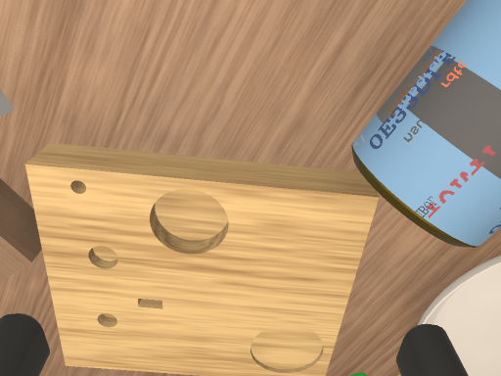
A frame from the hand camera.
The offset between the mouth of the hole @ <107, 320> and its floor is 0.008 metres.
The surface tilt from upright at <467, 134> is 57 degrees.
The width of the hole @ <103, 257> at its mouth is 0.017 metres.
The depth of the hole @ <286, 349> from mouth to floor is 0.003 metres.
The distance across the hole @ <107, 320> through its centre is 0.012 metres.
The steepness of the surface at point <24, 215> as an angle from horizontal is 90 degrees.
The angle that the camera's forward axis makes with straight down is 30 degrees.
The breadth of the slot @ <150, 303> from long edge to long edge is 0.007 metres.
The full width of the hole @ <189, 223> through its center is 0.043 metres.
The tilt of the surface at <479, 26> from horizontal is 72 degrees.
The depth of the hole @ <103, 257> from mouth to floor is 0.007 metres.
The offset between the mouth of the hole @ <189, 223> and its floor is 0.013 metres.
